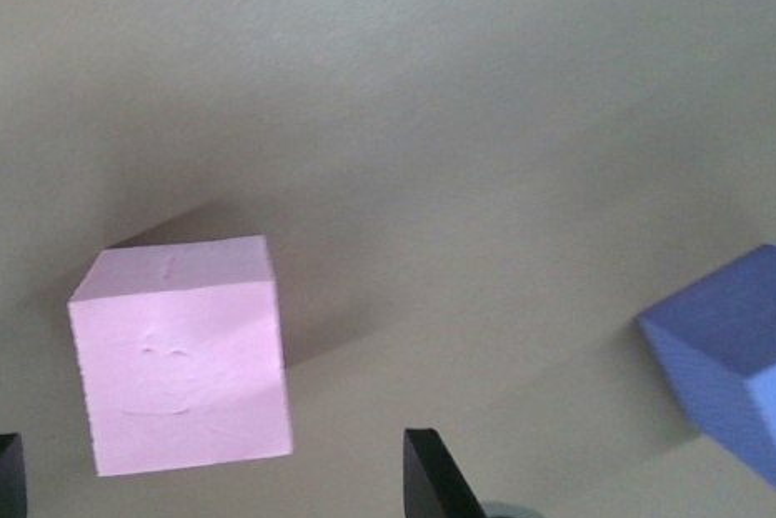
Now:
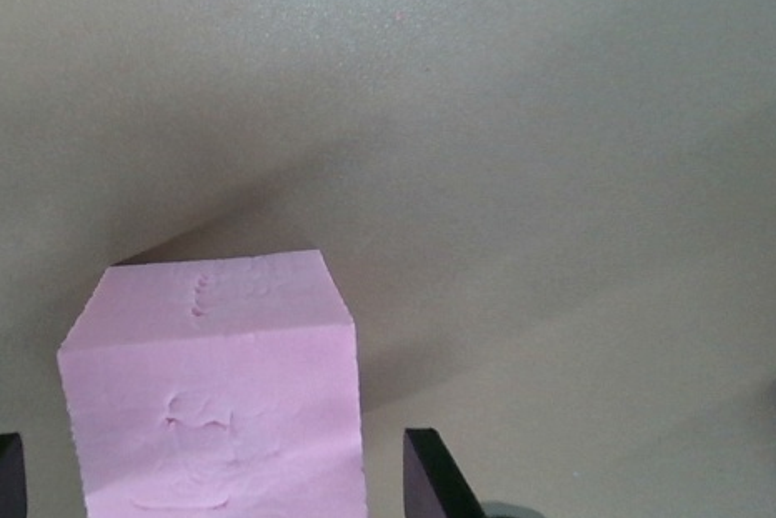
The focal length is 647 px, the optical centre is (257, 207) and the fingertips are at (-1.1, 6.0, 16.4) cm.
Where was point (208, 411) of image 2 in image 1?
[174, 343]
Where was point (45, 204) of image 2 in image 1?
[55, 202]
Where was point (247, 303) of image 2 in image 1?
[203, 270]
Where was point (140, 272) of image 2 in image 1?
[127, 252]
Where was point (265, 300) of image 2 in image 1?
[216, 268]
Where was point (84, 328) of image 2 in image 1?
[86, 288]
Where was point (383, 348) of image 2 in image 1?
[313, 311]
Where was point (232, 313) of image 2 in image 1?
[191, 277]
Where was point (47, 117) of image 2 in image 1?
[56, 137]
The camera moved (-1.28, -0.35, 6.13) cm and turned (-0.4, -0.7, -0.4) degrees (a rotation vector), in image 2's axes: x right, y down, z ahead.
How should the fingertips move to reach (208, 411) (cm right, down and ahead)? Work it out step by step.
Same point in image 1: (174, 343)
Lens distortion: small
With the camera's turn undone = (174, 343) rotated by (0.4, 0.7, 0.4) degrees = (181, 338)
Disparity in y = 338 - 411 = -73 px
Pixels from centre = 338 - 207 = 131 px
Depth = (focal length * move down - pixels from centre * move ahead) / disparity = (647 * (-0.35) - 131 * 6.13) / (-73) = (-226.45 - 803.03) / (-73) = -1029.48 / (-73) = 14.1 cm
Right of the camera = (x - centre x) * depth / focal length = (208 - 257) * 14.1 / 647 = -1.1 cm
Down from the camera = (y - centre y) * depth / focal length = (411 - 207) * 14.1 / 647 = 4.4 cm
From the fingertips = (right, down, depth) - fingertips = (-1.1, 4.4, 14.1) - (-1.1, 6.0, 16.4) = (0.0, -1.6, -2.3) cm
If I closed now, would that point be between the fingertips? maybe
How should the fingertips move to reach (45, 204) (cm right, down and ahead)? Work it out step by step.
Same point in image 1: (55, 202)
Lens distortion: small
With the camera's turn undone = (55, 202) rotated by (0.4, 0.7, 0.4) degrees = (64, 196)
Disparity in x = 64 - 45 = 19 px
Pixels from centre = 64 - 257 = -193 px
Depth = (focal length * move right - pixels from centre * move ahead) / disparity = (647 * (-1.28) - (-193) * 6.13) / 19 = (-828.16 - (-1183.09)) / 19 = 354.93 / 19 = 18.7 cm
Right of the camera = (x - centre x) * depth / focal length = (45 - 257) * 18.7 / 647 = -6.1 cm
Down from the camera = (y - centre y) * depth / focal length = (204 - 207) * 18.7 / 647 = -0.1 cm
From the fingertips = (right, down, depth) - fingertips = (-6.1, -0.1, 18.7) - (-1.1, 6.0, 16.4) = (-5.0, -6.1, 2.3) cm
If I closed now, would that point be between the fingertips? no
